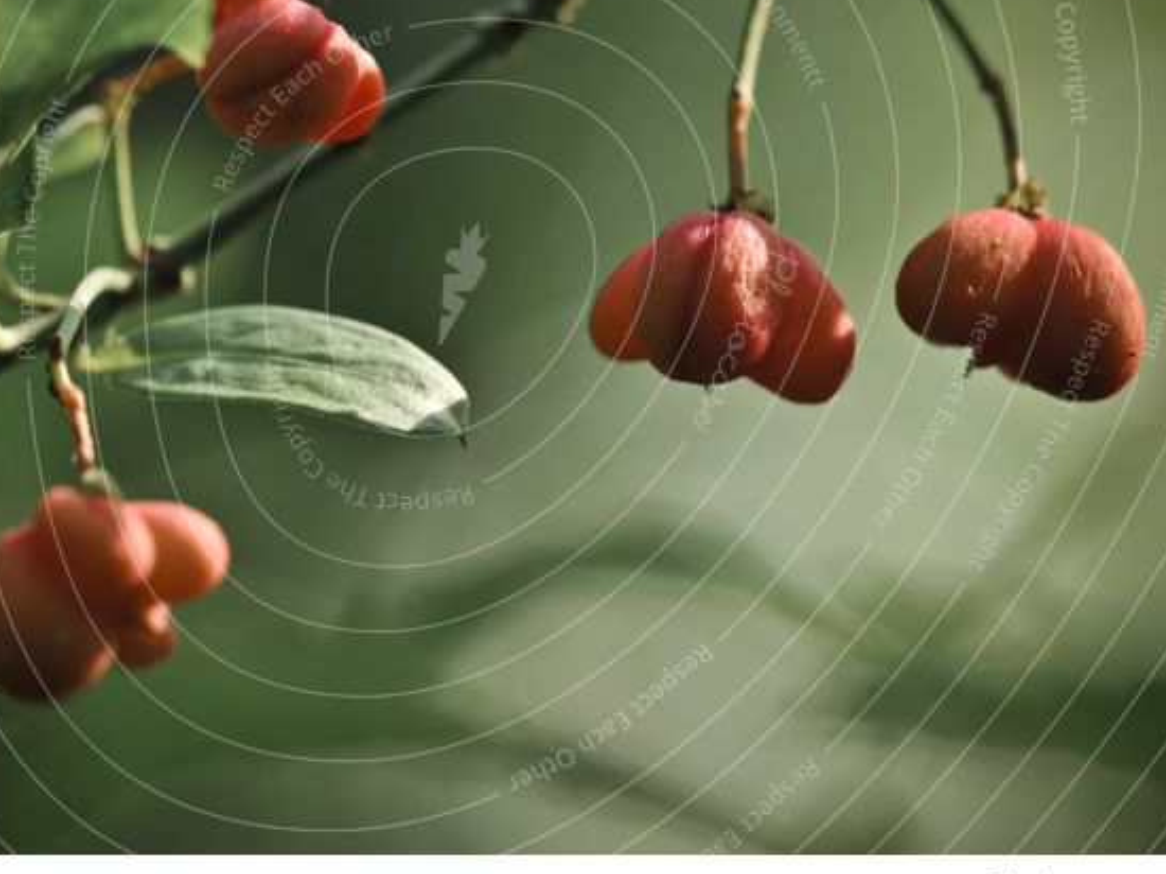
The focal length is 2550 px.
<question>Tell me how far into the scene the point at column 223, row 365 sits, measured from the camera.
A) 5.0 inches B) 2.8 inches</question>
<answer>A</answer>
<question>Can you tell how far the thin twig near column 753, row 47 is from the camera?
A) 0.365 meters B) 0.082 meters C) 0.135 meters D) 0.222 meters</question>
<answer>C</answer>
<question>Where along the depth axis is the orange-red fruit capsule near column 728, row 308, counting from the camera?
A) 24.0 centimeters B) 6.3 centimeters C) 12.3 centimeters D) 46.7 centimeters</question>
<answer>C</answer>
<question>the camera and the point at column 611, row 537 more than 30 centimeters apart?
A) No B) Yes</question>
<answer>A</answer>
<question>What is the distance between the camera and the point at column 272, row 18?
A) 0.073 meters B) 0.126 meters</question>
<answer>B</answer>
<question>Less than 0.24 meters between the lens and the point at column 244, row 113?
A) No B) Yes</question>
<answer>B</answer>
